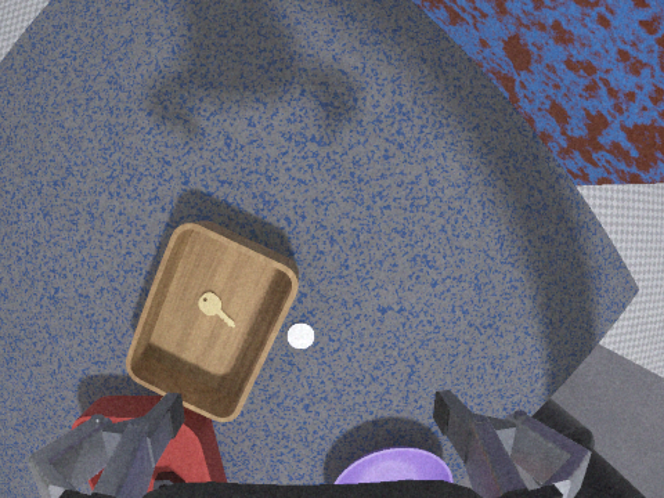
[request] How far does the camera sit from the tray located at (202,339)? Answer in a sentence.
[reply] Seen from the camera, the tray located at (202,339) lies at a depth of 0.363m.
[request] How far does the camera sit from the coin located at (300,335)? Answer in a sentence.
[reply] Seen from the camera, the coin located at (300,335) lies at a depth of 0.369m.
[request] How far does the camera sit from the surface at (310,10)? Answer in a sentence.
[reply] Seen from the camera, the surface at (310,10) lies at a depth of 0.338m.
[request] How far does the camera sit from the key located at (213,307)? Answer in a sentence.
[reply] Seen from the camera, the key located at (213,307) lies at a depth of 0.357m.
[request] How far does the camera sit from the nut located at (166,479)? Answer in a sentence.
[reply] Seen from the camera, the nut located at (166,479) lies at a depth of 0.362m.
